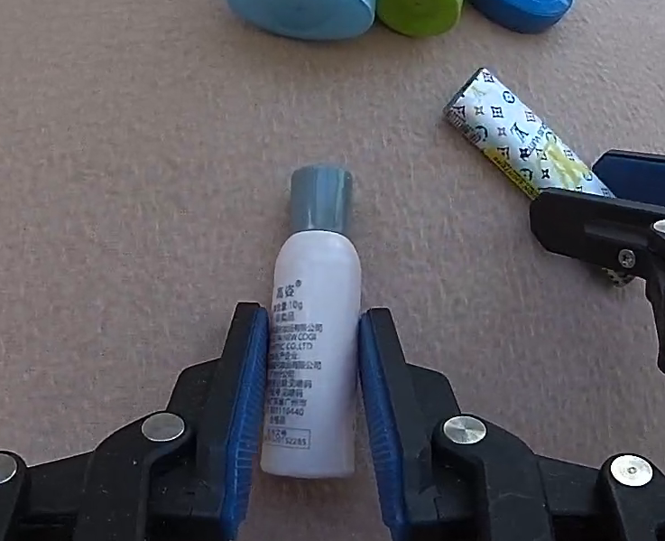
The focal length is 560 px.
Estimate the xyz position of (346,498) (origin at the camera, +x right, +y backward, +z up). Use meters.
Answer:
(0.004, -0.133, -0.058)

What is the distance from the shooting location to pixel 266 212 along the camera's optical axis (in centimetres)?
14.5

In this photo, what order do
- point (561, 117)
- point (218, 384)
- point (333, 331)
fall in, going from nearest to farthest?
point (218, 384), point (333, 331), point (561, 117)

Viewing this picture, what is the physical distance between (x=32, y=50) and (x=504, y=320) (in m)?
0.16

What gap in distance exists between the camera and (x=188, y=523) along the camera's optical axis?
0.233 ft

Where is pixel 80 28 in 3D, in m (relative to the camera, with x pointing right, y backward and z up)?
(-0.076, -0.143, 0.070)

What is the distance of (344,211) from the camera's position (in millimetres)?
136

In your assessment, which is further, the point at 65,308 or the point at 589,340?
the point at 589,340

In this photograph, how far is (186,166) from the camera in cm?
14.2

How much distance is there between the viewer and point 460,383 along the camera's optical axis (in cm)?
14.8

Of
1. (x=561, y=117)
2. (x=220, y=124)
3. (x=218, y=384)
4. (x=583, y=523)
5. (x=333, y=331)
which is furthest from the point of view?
(x=561, y=117)

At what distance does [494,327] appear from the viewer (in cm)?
15.4

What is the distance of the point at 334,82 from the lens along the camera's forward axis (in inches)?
6.32

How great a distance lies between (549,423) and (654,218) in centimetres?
6.5

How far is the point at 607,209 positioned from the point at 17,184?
158 millimetres

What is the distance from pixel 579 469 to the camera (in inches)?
3.12

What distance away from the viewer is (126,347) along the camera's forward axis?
0.418 feet

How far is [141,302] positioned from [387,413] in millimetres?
70

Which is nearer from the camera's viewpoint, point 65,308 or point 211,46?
point 65,308

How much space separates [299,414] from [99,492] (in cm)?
5.4

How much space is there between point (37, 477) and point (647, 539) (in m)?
0.09

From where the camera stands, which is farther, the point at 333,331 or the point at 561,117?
the point at 561,117

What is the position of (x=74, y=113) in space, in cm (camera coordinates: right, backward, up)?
(-7.1, -13.7, 4.1)
